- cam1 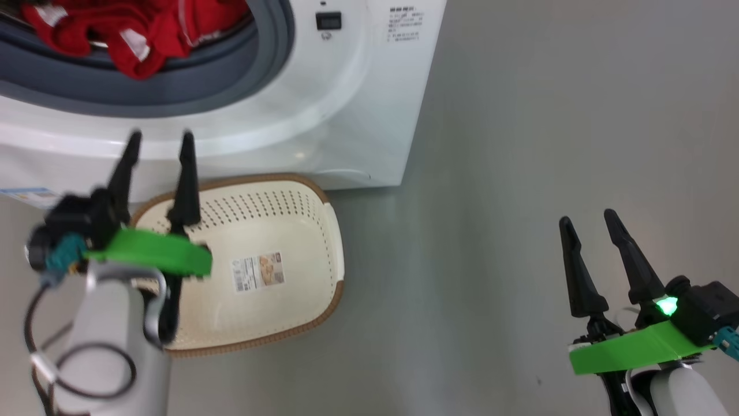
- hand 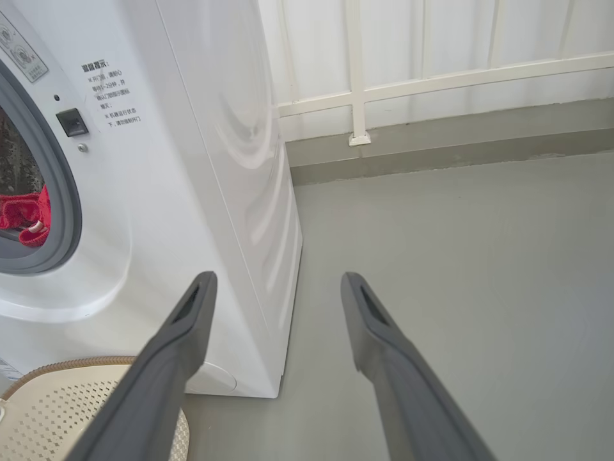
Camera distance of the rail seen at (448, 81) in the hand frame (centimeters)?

Around 96.5 centimetres.

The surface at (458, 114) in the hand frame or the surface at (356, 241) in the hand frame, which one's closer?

The surface at (356, 241) in the hand frame is nearer.

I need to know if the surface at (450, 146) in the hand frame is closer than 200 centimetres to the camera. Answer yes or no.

yes

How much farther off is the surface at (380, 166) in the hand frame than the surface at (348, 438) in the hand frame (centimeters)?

Close to 54.6 centimetres.

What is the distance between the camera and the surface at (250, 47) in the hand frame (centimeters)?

I'd estimate 43.4 centimetres.

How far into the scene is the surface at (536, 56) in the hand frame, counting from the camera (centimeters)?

The surface at (536, 56) in the hand frame sits about 92.8 centimetres away.

